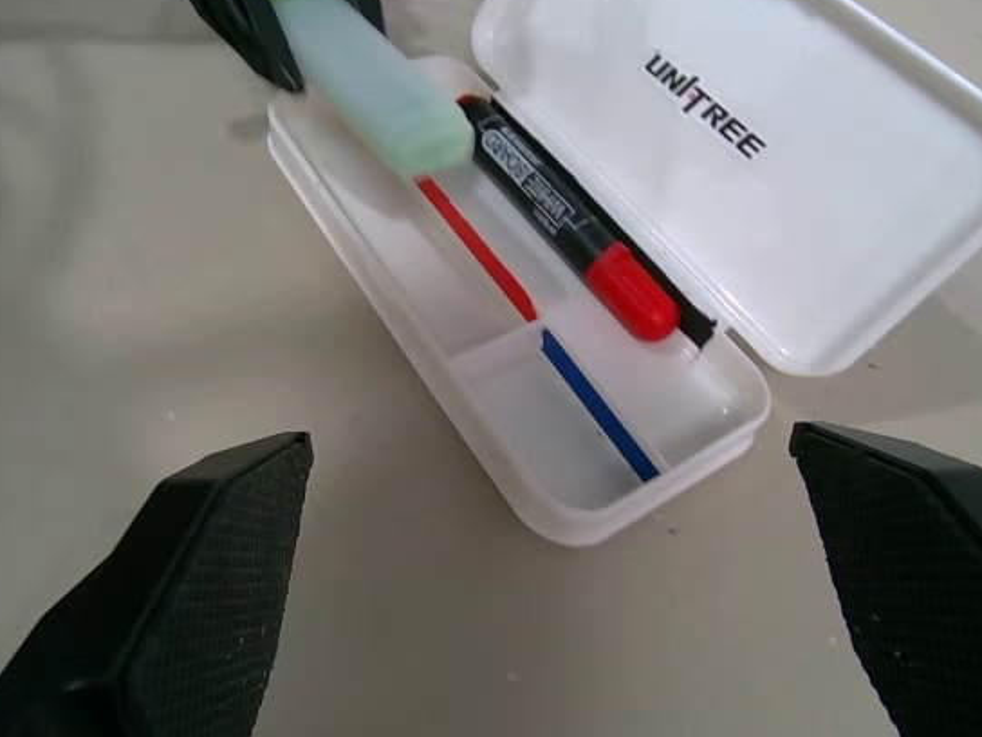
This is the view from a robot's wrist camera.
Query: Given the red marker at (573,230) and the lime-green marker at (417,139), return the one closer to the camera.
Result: lime-green marker
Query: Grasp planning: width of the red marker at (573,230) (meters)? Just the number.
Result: 0.017
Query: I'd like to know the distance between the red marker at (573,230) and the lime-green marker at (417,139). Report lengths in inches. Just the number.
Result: 2.5
